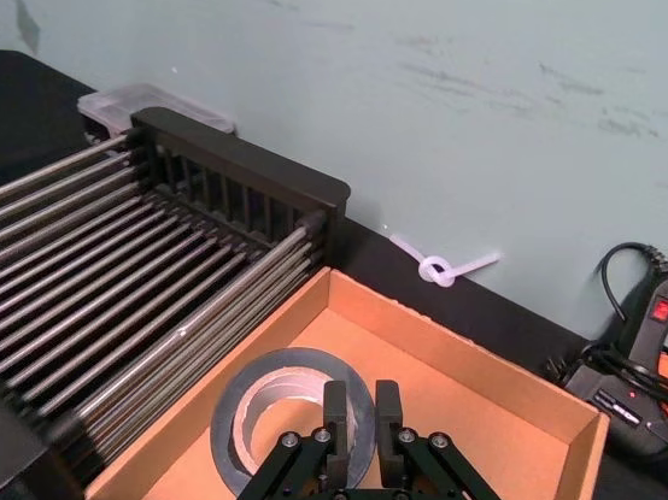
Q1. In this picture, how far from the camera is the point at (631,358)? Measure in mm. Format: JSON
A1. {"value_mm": 275}

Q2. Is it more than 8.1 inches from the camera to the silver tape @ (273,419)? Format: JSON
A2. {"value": true}

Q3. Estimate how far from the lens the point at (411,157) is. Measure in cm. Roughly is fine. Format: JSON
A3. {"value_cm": 38}

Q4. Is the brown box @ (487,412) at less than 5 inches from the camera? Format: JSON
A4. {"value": false}

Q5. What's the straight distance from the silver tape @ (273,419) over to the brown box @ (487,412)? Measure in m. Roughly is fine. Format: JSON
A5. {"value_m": 0.14}

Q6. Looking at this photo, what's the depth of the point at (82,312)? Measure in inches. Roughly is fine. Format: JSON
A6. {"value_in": 13}

